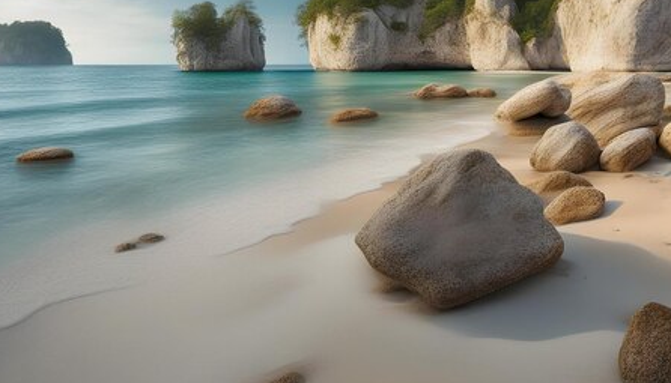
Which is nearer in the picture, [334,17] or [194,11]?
[334,17]

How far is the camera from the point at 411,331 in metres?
2.97

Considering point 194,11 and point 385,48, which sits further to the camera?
point 194,11

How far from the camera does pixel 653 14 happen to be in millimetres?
33835

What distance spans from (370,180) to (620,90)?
5072mm

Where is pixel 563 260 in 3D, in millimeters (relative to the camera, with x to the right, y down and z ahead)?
(1881, 571, 3521)

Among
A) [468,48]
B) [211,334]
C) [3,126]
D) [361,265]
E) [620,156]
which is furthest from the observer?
[468,48]

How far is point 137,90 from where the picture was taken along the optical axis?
35.8m

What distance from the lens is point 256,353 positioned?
2.98 meters

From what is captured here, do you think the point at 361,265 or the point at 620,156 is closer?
the point at 361,265

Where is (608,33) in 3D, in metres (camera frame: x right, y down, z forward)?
(24.14, -13.98, 36.65)

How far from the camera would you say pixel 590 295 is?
3.06 meters

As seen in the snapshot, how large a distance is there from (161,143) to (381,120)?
6451mm

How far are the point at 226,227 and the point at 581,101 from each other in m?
6.89

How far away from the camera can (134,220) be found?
6.10 m

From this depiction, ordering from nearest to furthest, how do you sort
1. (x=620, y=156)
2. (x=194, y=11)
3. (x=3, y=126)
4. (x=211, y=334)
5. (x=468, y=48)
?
(x=211, y=334) → (x=620, y=156) → (x=3, y=126) → (x=468, y=48) → (x=194, y=11)

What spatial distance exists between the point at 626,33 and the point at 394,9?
2989 cm

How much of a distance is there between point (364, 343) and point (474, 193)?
1.49 meters

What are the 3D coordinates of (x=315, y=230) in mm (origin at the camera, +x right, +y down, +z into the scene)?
(-216, 441, 5176)

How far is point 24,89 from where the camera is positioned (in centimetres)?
3939

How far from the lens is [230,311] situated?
3551mm

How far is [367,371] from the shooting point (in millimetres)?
2661

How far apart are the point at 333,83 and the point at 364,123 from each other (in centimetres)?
2262
